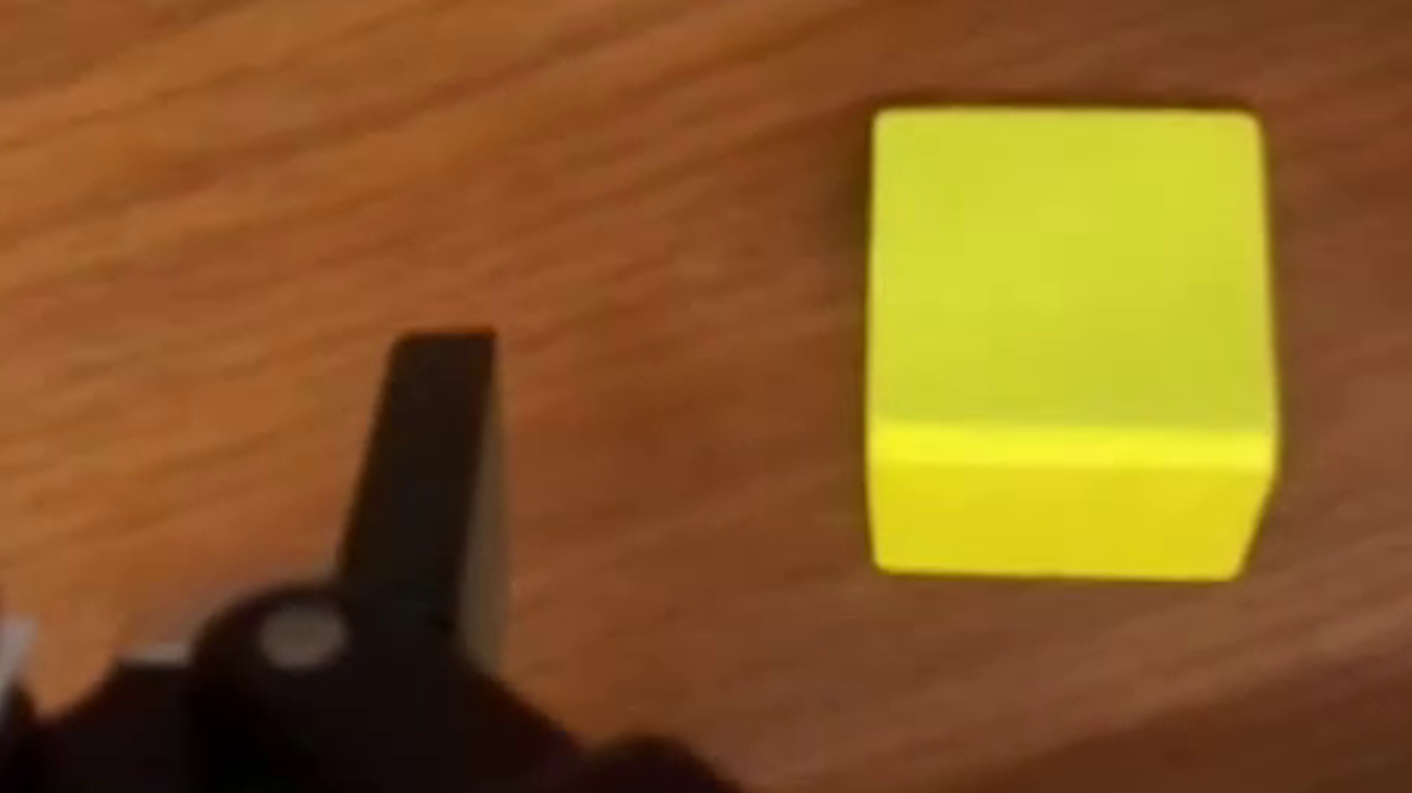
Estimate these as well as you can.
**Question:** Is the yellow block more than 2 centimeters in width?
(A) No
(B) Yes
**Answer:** (B)

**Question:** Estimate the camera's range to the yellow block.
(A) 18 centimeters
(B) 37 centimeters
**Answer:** (A)

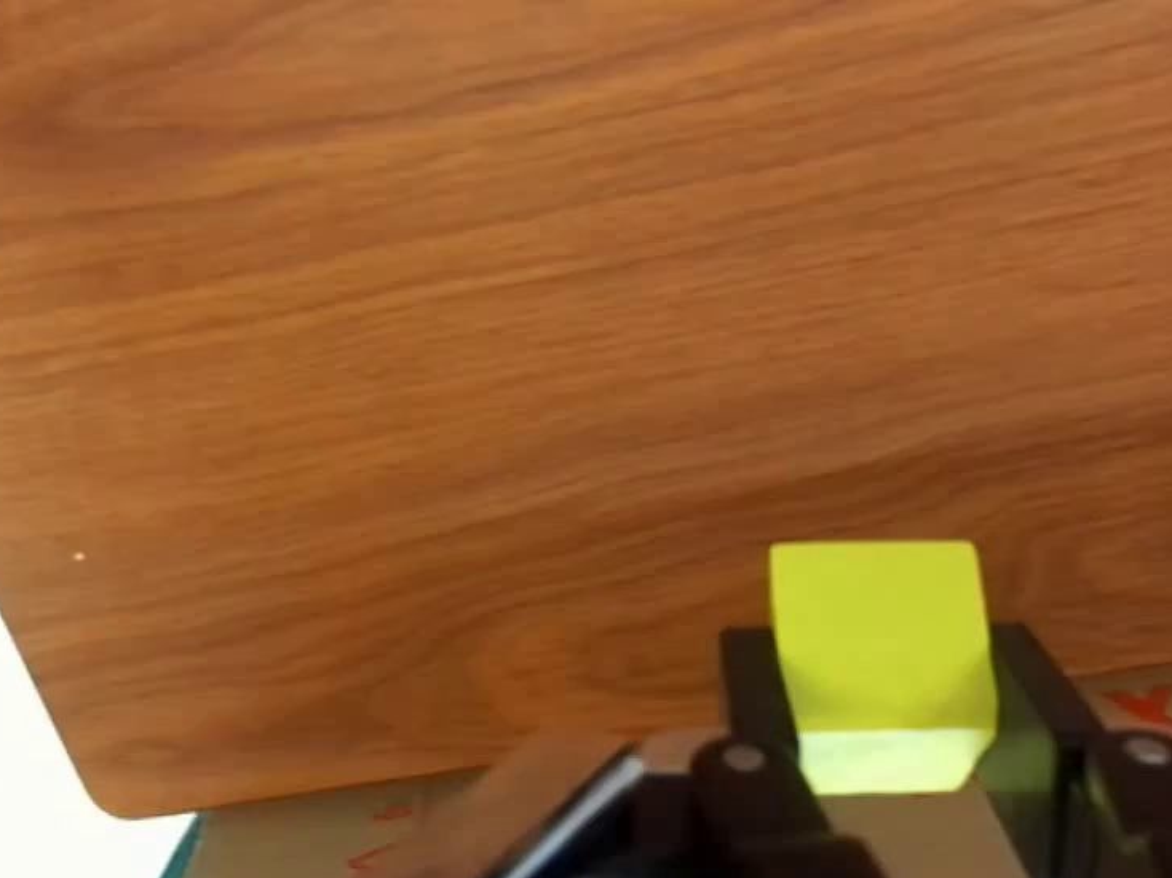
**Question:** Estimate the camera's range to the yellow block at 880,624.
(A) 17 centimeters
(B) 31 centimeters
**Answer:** (A)

